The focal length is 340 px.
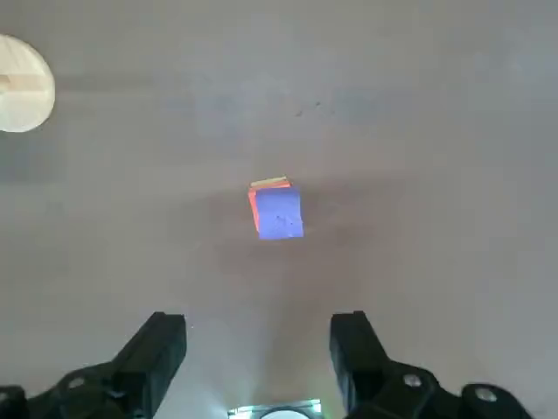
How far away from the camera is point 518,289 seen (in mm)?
672

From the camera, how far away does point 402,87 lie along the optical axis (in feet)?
1.901

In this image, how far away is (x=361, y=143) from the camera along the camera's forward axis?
23.53 inches

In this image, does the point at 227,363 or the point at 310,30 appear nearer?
the point at 310,30

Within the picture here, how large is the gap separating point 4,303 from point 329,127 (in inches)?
27.43

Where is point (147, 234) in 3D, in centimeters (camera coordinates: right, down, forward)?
(-24.3, 4.7, 62.4)

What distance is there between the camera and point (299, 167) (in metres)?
0.604

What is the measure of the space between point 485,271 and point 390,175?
0.927 ft

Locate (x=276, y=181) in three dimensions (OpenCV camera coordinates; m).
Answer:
(-0.004, -0.049, 0.594)

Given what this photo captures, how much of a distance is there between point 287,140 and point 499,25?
0.403 m

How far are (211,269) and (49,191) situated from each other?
0.320 meters

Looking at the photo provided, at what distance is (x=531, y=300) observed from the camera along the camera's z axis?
26.72 inches

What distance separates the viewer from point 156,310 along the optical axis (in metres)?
0.659

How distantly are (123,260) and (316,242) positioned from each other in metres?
0.363

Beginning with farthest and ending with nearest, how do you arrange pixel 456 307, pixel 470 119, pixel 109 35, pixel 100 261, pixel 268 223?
pixel 456 307, pixel 100 261, pixel 470 119, pixel 109 35, pixel 268 223

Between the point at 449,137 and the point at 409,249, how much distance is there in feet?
0.712

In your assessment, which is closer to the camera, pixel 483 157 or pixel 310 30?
pixel 310 30

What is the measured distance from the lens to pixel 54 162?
592mm

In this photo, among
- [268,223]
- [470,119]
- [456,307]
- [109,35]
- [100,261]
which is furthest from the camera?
[456,307]

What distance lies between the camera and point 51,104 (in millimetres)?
570

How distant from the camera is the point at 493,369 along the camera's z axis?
2.342 ft

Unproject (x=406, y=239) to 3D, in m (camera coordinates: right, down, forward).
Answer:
(0.242, 0.057, 0.640)
